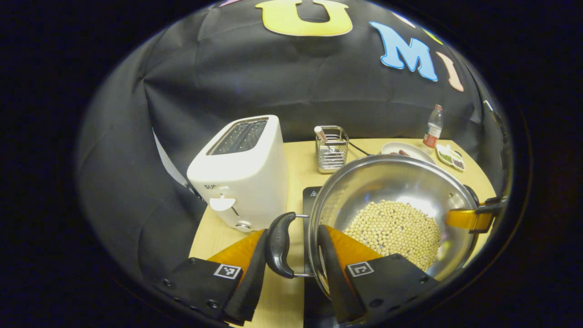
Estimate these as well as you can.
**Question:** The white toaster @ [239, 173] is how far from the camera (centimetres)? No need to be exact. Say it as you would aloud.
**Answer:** seventeen centimetres

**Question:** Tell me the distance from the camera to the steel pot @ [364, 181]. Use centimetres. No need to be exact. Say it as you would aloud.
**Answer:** twenty-two centimetres

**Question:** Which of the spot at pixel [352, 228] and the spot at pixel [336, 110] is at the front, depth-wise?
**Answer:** the spot at pixel [352, 228]

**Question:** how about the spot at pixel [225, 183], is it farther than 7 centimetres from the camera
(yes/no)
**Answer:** yes

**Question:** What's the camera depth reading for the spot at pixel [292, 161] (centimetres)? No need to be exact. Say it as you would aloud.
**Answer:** forty-six centimetres

